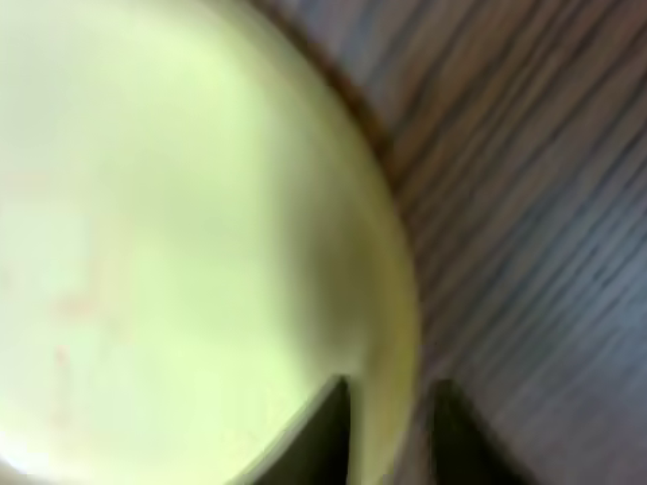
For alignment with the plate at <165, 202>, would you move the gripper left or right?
left
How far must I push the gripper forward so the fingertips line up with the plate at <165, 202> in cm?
roughly 3.1 cm
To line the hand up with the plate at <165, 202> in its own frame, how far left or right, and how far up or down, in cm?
5.6 cm to the left, then 3.5 cm up
